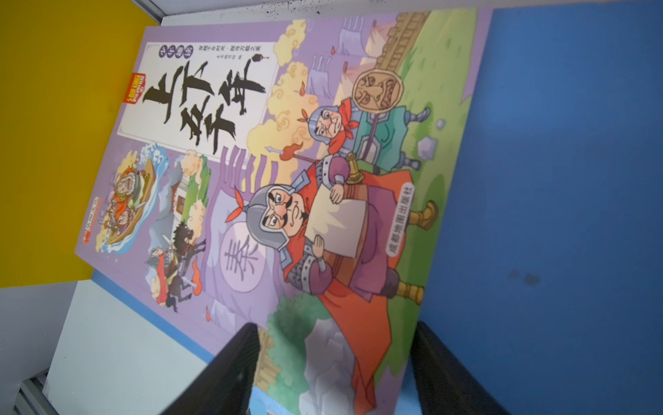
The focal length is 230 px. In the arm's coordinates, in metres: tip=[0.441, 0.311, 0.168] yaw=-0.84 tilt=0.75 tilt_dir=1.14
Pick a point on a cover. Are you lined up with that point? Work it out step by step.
Cover: pixel (270, 192)
Going straight down, the gripper lands at: (334, 335)
Error right in the image ≈ -0.034 m
Error up in the image ≈ 0.060 m
Image right, in the arm's axes = (cos(yaw), sin(yaw)) = (cos(-0.84), sin(-0.84)) = (0.667, -0.745)
Image up, in the arm's axes = (-sin(yaw), cos(yaw)) = (0.745, 0.667)
Move = error right · image right + error up · image up = -0.034 · (0.667, -0.745) + 0.060 · (0.745, 0.667) = (0.022, 0.065) m
Goal = tip + move = (0.441, 0.311) + (0.022, 0.065) = (0.463, 0.376) m
Length of the move = √(0.022² + 0.065²) = 0.069 m
Lined up (within 0.02 m)? 0.069 ≥ 0.02, so no
